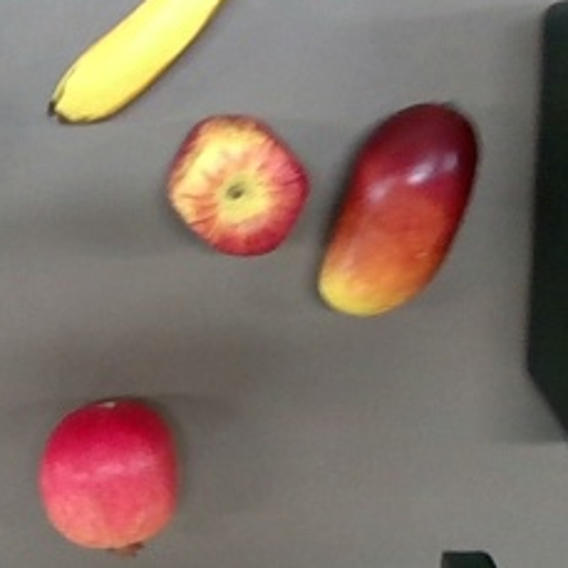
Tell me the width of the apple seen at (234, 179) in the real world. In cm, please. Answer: 7.1 cm.
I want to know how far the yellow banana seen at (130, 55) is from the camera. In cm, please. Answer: 48.2 cm.
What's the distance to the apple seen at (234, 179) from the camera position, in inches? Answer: 18.6 in.
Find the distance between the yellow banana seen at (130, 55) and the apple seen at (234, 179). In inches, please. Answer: 3.2 in.
